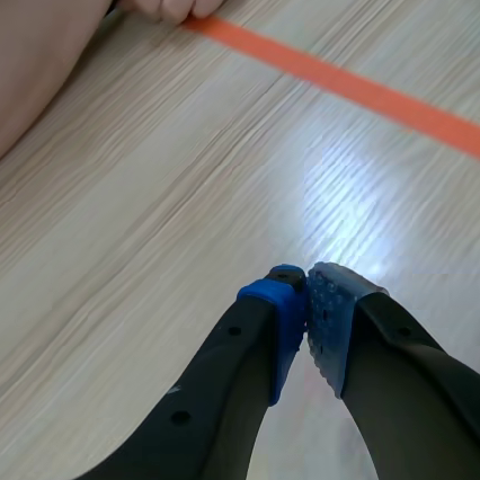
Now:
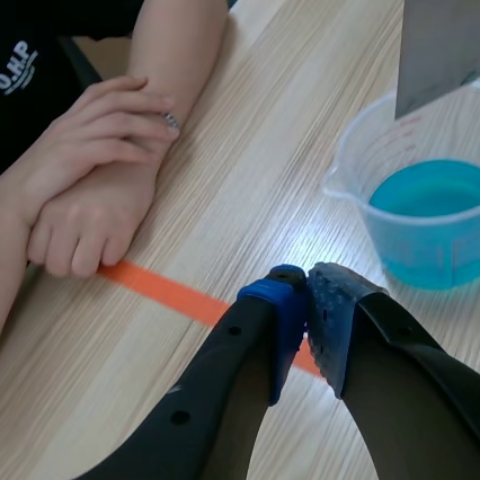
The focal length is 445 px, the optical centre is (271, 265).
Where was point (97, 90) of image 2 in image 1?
out of view
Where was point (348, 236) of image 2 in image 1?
[466, 14]
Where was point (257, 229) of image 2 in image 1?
[366, 1]
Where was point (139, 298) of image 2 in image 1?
[227, 50]
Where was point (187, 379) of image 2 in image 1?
on the gripper
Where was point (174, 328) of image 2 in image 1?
[263, 78]
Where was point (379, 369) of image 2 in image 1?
on the gripper
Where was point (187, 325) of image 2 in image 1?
[278, 76]
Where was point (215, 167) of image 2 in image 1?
out of view
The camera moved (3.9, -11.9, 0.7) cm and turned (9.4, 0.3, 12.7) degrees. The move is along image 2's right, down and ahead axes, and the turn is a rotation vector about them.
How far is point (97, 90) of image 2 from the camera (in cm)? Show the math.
Same point in image 1: out of view, so can't triangulate
Depth ≈ 38.2 cm
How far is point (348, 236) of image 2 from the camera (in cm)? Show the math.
Same point in image 1: (466, 14)
Lens distortion: small
Without the rotation = (466, 14) rotated by (-9.4, -0.3, -12.7) degrees = (401, 70)
Disparity in y = 70 - 236 = -166 px
Pixels from centre = 70 - 265 = -195 px
Depth = (focal length · move down - pixels from centre · move ahead) / disparity = (445 · (-11.9) - (-195) · 0.7) / (-166) = (-5295.5 - (-136.5)) / (-166) = -5159 / (-166) = 31.1 cm
